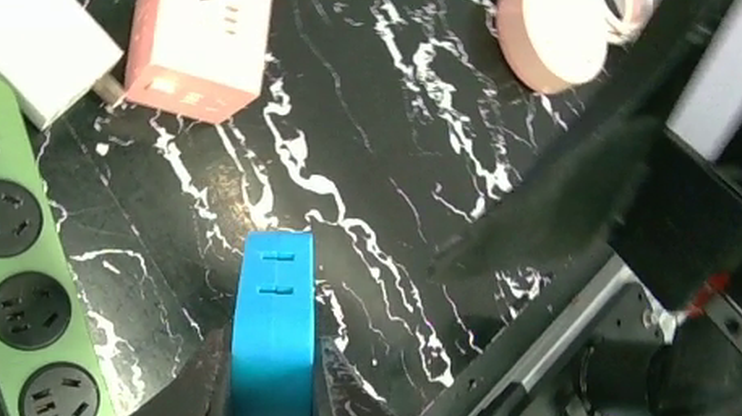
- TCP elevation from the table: 21.2 centimetres.
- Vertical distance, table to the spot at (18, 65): 3.0 centimetres.
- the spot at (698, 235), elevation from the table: 23.3 centimetres.
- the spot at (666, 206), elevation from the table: 22.4 centimetres.
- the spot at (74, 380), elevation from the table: 3.0 centimetres.
